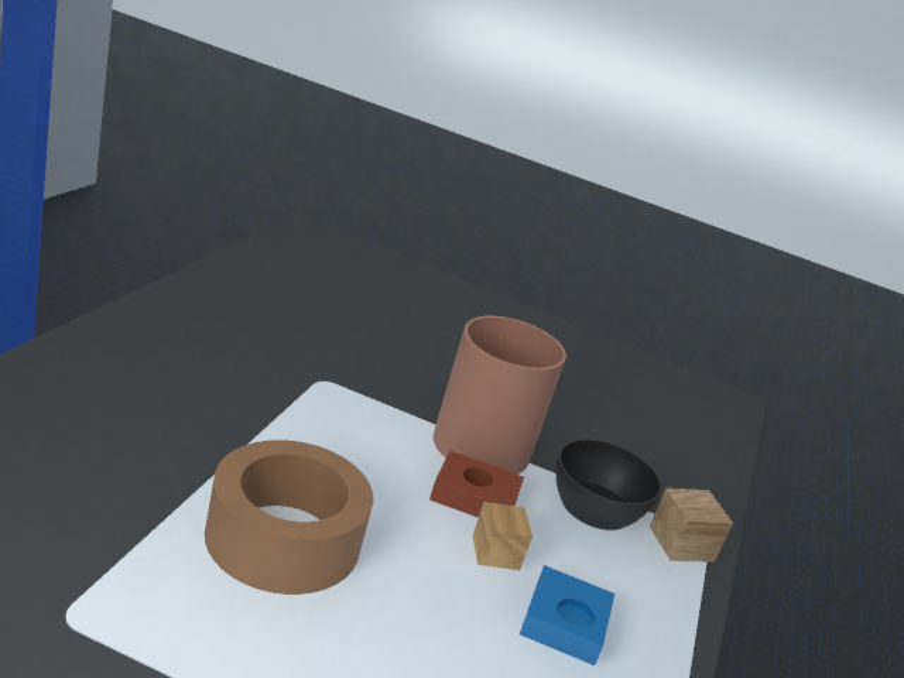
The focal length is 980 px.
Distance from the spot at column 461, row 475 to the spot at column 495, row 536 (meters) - 0.09 m
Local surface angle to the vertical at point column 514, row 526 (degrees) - 89 deg
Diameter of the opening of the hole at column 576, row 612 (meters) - 0.03 m
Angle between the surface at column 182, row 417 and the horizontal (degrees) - 0 deg
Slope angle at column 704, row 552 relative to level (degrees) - 90 deg
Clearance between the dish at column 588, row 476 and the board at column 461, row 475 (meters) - 0.03 m
